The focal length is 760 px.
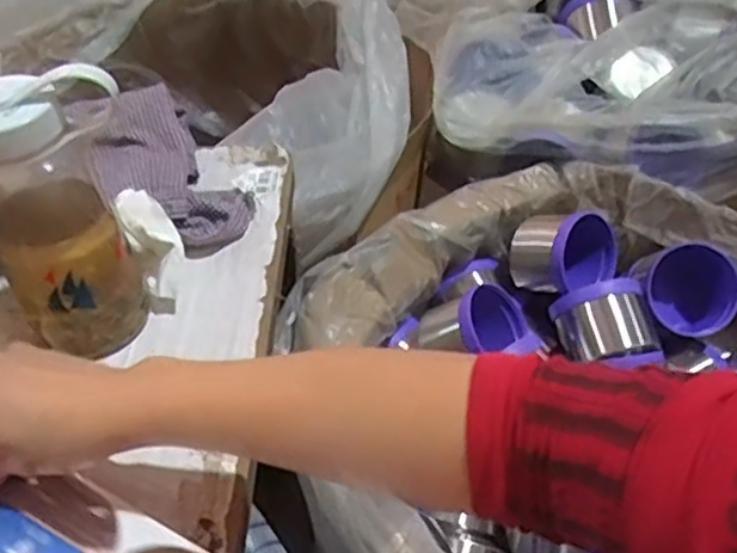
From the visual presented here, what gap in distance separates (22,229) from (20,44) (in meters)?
0.749

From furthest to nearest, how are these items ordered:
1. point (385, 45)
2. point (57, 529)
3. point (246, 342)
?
1. point (385, 45)
2. point (246, 342)
3. point (57, 529)

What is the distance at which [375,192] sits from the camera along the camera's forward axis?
36.74 inches

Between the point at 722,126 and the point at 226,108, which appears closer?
the point at 722,126

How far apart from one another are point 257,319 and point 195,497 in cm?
15.5

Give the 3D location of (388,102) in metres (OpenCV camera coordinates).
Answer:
(0.026, -0.227, 0.994)

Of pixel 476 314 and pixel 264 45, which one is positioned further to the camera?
pixel 264 45

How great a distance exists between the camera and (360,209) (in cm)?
90.8

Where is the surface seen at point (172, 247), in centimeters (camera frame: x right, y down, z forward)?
(-15.4, -2.2, 59.8)

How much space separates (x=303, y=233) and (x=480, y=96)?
328mm

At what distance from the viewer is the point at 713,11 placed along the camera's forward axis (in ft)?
3.262

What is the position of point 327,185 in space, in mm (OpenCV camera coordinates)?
(-47, -104, 878)

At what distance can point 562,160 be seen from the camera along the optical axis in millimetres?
941

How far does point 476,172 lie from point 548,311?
0.788ft

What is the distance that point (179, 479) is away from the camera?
508 mm

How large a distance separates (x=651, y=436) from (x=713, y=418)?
0.077ft

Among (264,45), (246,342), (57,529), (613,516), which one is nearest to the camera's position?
(613,516)

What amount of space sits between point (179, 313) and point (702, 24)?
79.4cm

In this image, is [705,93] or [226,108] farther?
[226,108]

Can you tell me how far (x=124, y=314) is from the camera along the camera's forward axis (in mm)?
574

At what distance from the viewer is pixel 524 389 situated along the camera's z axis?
12.74 inches

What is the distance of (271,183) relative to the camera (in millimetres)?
729

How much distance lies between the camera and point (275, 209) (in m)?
0.698
